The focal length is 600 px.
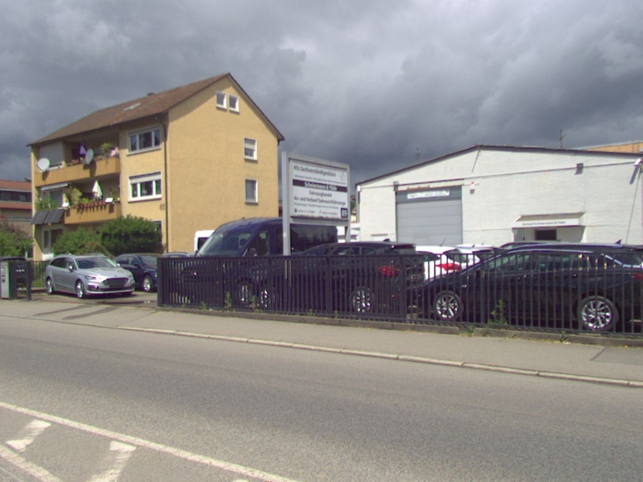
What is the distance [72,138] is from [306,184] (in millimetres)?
29717

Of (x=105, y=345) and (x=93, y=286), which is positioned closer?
(x=105, y=345)

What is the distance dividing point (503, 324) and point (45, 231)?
37.6m

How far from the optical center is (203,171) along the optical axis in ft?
116

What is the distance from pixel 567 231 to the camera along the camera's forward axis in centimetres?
2938

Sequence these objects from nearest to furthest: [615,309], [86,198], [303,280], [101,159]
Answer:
[615,309]
[303,280]
[101,159]
[86,198]

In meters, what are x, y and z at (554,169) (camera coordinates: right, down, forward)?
(11.25, -3.36, 29.85)

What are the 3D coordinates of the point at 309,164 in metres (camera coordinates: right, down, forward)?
(-0.29, -1.77, 14.36)

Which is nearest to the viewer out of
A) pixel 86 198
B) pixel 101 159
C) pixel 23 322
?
pixel 23 322

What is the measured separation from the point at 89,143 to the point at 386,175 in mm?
20174

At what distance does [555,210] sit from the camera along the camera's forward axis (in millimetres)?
29831

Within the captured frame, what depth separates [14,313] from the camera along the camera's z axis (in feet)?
55.8

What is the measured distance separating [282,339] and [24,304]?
12675 millimetres

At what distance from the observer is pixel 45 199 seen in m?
41.6

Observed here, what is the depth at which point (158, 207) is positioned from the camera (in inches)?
1327

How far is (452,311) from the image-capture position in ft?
36.9

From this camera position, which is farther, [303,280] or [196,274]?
[196,274]

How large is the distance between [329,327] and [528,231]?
838 inches

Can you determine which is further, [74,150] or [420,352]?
[74,150]

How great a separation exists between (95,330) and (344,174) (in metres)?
7.19

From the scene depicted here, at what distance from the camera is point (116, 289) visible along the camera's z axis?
64.8ft

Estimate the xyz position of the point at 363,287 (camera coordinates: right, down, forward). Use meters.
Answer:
(0.81, 0.90, 11.93)

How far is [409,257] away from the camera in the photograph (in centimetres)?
1138
